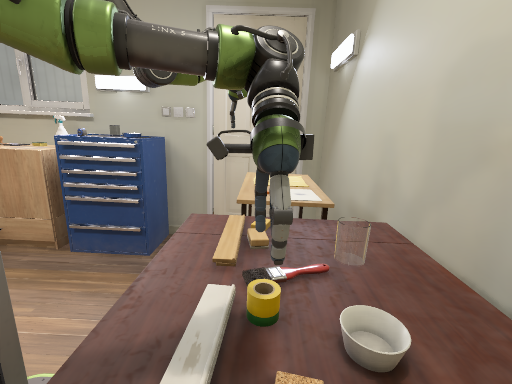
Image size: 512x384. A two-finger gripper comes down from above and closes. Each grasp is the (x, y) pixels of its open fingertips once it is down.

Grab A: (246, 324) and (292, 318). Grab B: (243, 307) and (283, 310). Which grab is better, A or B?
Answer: B

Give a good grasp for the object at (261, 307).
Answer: [[241, 301], [285, 304]]

